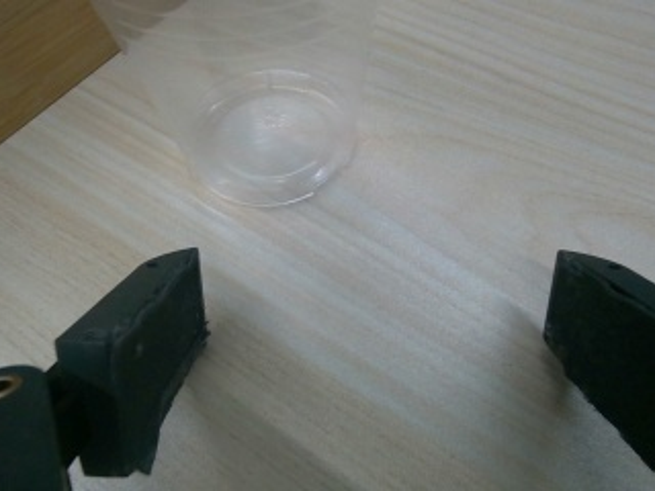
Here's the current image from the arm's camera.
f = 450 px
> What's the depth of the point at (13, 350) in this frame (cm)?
Depth: 10.4 cm.
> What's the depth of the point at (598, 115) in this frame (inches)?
5.3 in.
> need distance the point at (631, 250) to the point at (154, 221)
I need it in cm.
Roughly 12.5 cm.
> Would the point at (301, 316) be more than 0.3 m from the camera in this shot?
no
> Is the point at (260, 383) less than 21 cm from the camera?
yes
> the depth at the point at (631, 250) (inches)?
4.4 in from the camera.
